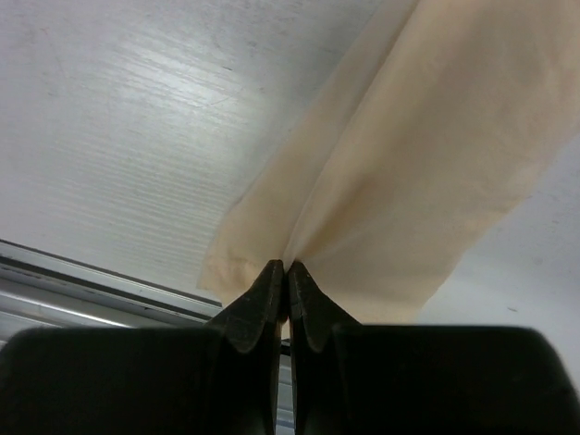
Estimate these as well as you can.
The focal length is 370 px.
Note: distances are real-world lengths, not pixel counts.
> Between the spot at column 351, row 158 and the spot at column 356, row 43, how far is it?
around 4.3 cm
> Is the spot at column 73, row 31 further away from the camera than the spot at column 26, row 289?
no
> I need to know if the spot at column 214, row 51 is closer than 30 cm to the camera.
yes
